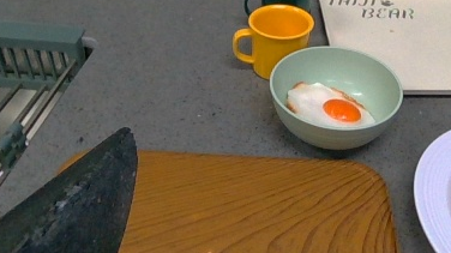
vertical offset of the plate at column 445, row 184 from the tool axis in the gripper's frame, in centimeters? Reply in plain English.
On the wrist cam picture, the plate at column 445, row 184 is away from where the fingers aim, vertically, by 23.7 centimeters down.
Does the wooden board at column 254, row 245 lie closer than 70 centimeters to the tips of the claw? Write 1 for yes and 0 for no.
1
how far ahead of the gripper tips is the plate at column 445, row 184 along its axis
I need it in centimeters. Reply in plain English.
Depth-wise, along the approach, the plate at column 445, row 184 lies in front of the fingers by 22.7 centimeters.
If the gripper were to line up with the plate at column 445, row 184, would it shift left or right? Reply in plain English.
Measured against the claw, the plate at column 445, row 184 lies right.
